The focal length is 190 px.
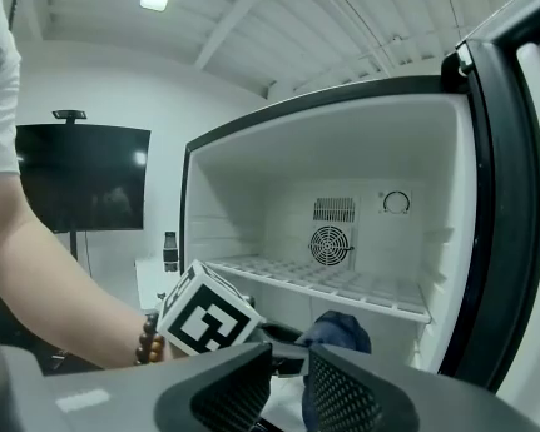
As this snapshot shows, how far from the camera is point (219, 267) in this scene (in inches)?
12.79

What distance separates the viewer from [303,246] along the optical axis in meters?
0.407

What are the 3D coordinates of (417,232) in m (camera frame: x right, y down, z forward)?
(0.252, 0.019, 0.267)

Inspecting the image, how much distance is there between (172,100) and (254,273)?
6.896 ft

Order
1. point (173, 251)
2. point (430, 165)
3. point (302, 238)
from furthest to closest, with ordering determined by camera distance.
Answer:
point (173, 251), point (302, 238), point (430, 165)

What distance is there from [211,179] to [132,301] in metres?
1.731

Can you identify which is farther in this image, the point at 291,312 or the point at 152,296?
the point at 152,296

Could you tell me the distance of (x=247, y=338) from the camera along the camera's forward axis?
15.4cm

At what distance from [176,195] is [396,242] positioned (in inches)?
71.89

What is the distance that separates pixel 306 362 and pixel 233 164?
0.338 m

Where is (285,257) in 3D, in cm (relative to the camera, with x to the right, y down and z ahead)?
(3.5, 9.6, 43.3)

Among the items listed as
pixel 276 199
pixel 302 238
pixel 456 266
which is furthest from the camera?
pixel 276 199

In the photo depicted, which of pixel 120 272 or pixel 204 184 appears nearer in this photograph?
pixel 204 184

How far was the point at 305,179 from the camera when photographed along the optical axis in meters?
0.414

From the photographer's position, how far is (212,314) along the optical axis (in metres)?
0.139

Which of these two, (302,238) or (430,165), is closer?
(430,165)

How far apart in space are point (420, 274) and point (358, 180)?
0.676 feet

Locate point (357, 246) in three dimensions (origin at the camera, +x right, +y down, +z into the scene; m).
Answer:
(0.167, 0.054, 0.333)

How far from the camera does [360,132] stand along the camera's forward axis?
7.65 inches

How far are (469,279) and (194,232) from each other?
375 millimetres

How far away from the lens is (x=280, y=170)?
38.2cm

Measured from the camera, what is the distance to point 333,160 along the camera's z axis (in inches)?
11.50

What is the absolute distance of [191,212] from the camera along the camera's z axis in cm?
33.2
